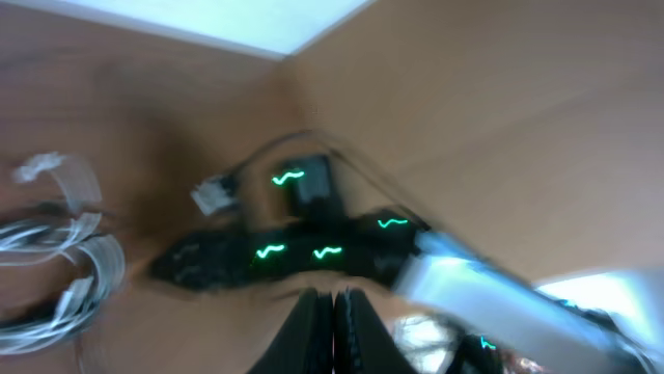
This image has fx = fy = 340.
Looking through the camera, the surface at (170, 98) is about 56.7 cm away.
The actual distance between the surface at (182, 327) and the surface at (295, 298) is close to 25.3 cm.
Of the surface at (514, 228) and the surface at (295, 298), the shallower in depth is the surface at (295, 298).
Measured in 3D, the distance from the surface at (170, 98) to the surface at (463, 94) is 63.0 cm.
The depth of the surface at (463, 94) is 79.6 cm.
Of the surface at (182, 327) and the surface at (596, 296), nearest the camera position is the surface at (182, 327).
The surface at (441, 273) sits 29.7 cm from the camera.
